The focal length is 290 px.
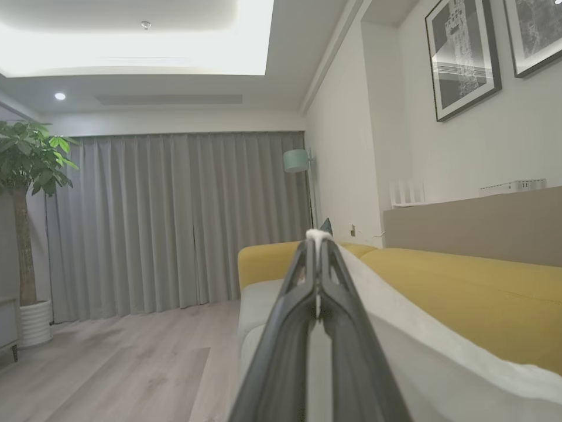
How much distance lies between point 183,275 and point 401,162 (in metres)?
2.81

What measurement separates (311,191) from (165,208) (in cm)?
178.1

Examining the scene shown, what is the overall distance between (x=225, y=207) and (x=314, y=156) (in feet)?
4.18

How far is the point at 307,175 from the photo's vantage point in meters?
3.83

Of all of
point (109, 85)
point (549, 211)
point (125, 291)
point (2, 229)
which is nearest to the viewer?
point (549, 211)

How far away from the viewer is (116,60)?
285.7cm

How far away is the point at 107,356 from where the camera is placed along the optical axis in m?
2.20

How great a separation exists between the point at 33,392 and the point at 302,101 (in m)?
3.51

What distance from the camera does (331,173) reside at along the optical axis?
2.77 m

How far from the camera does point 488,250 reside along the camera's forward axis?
3.106ft

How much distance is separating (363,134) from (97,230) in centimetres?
315.3

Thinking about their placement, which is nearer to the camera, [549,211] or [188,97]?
[549,211]

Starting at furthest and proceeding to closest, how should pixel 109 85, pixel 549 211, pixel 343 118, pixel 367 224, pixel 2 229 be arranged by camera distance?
pixel 109 85 > pixel 2 229 > pixel 343 118 > pixel 367 224 > pixel 549 211

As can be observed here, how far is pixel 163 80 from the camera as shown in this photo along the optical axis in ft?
9.99

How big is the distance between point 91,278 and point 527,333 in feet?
13.02

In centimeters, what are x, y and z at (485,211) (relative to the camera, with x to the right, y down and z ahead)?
(74.3, 0.1, 95.6)

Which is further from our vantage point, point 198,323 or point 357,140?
point 198,323

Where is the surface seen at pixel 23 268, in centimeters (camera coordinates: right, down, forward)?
(-227.1, 50.7, 268.9)

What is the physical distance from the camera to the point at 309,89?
3242 millimetres

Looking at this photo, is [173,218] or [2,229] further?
[173,218]

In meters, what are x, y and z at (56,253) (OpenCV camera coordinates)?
(-2.495, 0.478, 3.405)

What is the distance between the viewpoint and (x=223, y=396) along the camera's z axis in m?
1.46

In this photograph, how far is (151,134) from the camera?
3609 millimetres
